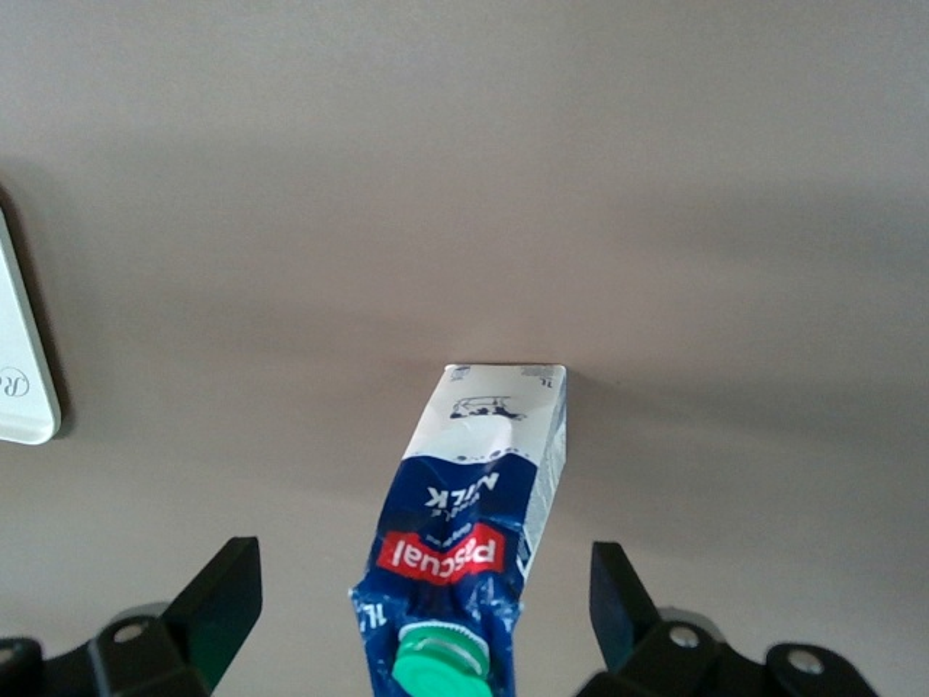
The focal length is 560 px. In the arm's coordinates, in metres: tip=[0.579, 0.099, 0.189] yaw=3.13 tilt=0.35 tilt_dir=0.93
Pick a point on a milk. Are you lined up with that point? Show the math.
Milk: pixel (472, 508)
Where the gripper would land: (512, 328)
Error right in the picture ~ 0.003 m
Error up in the picture ~ -0.022 m
Picture right, in the arm's axes = (cos(yaw), sin(yaw)) = (cos(3.13), sin(3.13)) = (-1.000, 0.012)
Picture up, in the arm's axes = (-sin(yaw), cos(yaw)) = (-0.012, -1.000)
Move = error right * picture right + error up * picture up = 0.003 * (-1.000, 0.012) + (-0.022) * (-0.012, -1.000) = (-0.003, 0.022) m
Goal = tip + move = (0.579, 0.099) + (-0.003, 0.022) = (0.576, 0.121) m
Length of the move = sqrt((-0.003)**2 + 0.022**2) = 0.022 m
Lined up (within 0.02 m)? 0.022 >= 0.02, so no
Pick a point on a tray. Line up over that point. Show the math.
Tray: pixel (21, 363)
Where the gripper would land: (512, 328)
Error right in the picture ~ -0.384 m
Error up in the picture ~ -0.055 m
Picture right, in the arm's axes = (cos(yaw), sin(yaw)) = (cos(3.13), sin(3.13)) = (-1.000, 0.012)
Picture up, in the arm's axes = (-sin(yaw), cos(yaw)) = (-0.012, -1.000)
Move = error right * picture right + error up * picture up = -0.384 * (-1.000, 0.012) + (-0.055) * (-0.012, -1.000) = (0.385, 0.050) m
Goal = tip + move = (0.579, 0.099) + (0.385, 0.050) = (0.964, 0.149) m
Length of the move = sqrt(0.385**2 + 0.050**2) = 0.388 m
Lined up to begin with (within 0.02 m)? 0.388 >= 0.02, so no
